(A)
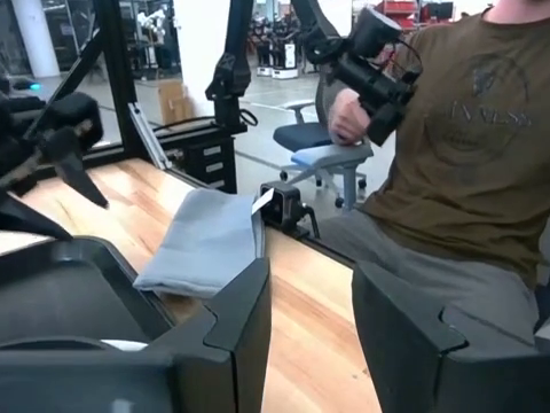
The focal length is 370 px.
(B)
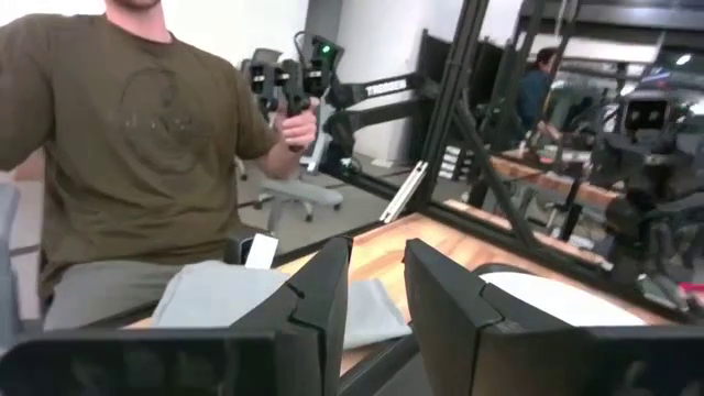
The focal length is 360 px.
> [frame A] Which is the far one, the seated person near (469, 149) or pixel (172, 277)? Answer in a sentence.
The seated person near (469, 149) is further away.
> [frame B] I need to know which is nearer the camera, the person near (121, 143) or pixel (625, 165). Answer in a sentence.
The closer one is pixel (625, 165).
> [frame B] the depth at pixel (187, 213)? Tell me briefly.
Approximately 67.3 cm.
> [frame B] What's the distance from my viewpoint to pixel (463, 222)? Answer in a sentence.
That's 73.1 cm.
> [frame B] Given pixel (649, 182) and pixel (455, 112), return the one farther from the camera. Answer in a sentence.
Pixel (455, 112), it's more distant.
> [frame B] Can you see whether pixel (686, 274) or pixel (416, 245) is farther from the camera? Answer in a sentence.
Pixel (686, 274) is deeper.
